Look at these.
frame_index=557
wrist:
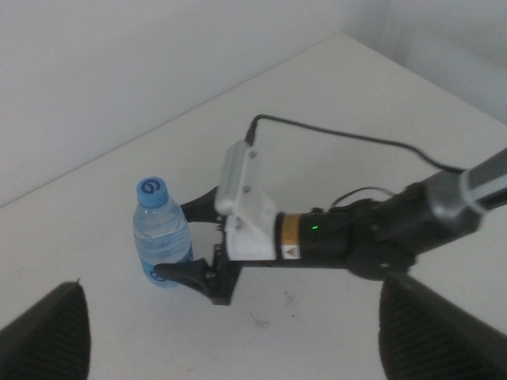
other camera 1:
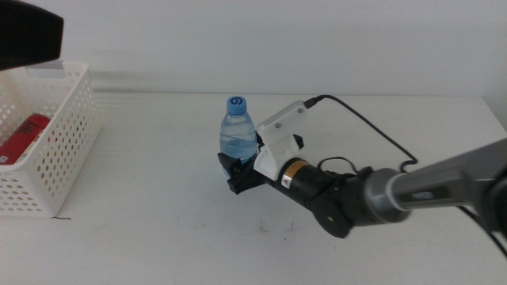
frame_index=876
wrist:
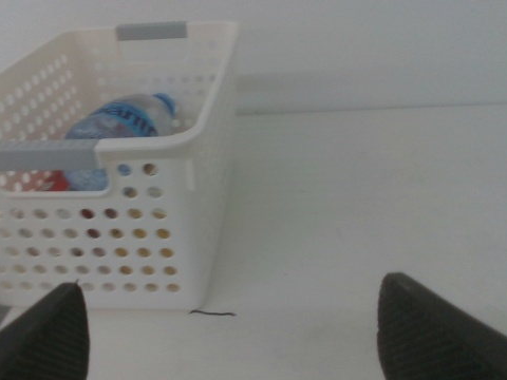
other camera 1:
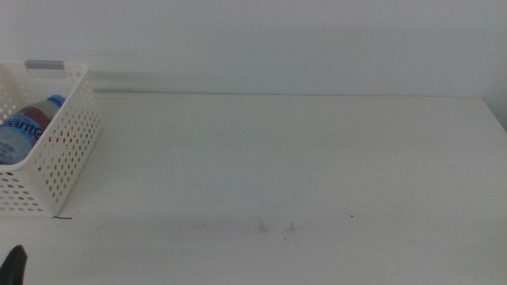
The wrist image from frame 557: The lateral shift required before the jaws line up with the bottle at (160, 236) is 2.5 inches to the left.
